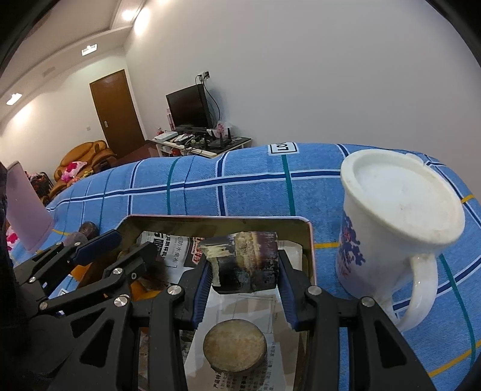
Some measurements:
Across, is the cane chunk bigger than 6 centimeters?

no

